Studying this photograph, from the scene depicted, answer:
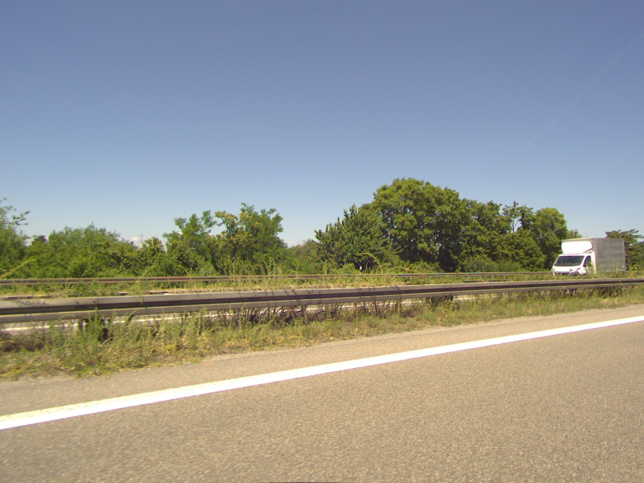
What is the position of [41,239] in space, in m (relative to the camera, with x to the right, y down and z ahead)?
(-19.41, -0.13, 26.70)

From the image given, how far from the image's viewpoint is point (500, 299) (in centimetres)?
1142

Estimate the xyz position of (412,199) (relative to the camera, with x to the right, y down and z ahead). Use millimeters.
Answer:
(9568, -4243, 42466)

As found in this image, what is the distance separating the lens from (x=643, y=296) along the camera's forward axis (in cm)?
1468

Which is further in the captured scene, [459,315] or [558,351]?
[459,315]

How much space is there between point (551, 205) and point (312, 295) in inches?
2539

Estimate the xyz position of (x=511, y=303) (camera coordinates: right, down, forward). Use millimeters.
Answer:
(5239, 1650, 11177)

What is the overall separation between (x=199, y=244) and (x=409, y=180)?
22.3 metres

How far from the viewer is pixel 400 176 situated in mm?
46737

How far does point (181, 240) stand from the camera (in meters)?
33.3

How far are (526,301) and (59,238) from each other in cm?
3242

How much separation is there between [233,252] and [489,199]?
35.8 metres

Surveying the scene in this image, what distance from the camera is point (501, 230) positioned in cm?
5802

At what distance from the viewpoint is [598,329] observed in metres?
8.11

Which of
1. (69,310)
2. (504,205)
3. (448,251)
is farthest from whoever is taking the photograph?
(504,205)

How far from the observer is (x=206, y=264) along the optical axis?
28.9 m

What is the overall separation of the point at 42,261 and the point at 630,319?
28.2 metres

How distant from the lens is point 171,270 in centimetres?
2641

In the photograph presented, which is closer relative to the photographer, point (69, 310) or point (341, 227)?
point (69, 310)

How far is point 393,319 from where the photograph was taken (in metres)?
8.23

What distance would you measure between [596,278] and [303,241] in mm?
27494

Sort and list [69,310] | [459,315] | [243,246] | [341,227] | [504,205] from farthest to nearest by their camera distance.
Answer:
[504,205]
[341,227]
[243,246]
[459,315]
[69,310]

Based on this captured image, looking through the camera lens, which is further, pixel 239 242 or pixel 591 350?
pixel 239 242
